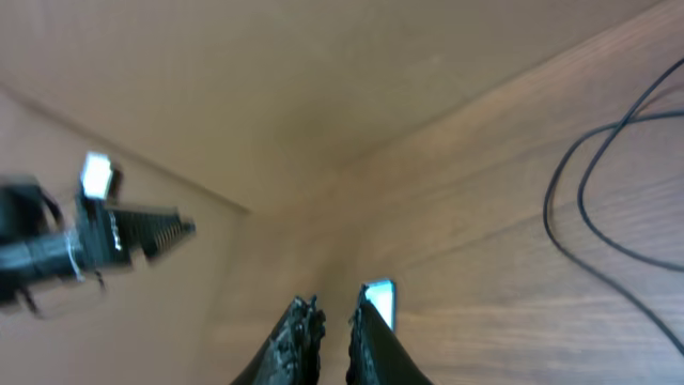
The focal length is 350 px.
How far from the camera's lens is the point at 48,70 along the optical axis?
771mm

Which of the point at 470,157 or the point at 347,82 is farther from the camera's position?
the point at 347,82

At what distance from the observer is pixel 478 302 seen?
0.467 metres

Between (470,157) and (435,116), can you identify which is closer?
(470,157)

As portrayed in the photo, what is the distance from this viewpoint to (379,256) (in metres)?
0.638

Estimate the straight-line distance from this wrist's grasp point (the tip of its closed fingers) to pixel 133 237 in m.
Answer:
0.381

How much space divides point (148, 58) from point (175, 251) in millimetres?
582

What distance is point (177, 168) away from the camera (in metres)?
1.030

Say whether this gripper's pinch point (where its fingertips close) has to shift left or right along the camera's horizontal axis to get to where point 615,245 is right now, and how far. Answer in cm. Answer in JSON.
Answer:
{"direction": "right", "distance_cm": 30.8}

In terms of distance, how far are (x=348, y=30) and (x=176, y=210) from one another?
0.793 metres

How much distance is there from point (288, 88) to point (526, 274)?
0.537 m

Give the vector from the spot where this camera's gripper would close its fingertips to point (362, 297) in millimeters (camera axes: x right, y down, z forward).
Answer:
(43, 156, 527)

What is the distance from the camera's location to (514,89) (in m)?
0.581

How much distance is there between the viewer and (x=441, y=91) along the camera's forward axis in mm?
647

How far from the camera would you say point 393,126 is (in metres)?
0.746

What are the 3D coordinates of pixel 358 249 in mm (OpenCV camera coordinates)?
(39, 116, 688)

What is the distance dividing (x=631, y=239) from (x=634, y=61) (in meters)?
0.249

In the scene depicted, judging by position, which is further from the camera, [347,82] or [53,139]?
[53,139]

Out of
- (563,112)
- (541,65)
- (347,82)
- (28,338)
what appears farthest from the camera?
(28,338)

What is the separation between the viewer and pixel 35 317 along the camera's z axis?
31.65 inches

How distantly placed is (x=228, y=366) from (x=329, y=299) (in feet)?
1.213

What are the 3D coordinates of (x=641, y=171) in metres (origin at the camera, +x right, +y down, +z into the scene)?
(0.348, -0.022, 0.394)

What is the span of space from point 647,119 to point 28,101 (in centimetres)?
125.0

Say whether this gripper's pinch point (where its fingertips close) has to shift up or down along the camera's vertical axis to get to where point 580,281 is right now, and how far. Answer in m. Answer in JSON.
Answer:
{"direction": "down", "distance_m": 0.069}

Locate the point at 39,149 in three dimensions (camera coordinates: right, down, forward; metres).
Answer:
(-0.762, -0.106, 0.872)

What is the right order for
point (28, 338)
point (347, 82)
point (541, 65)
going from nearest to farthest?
point (541, 65) → point (347, 82) → point (28, 338)

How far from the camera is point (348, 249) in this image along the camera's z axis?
0.707 m
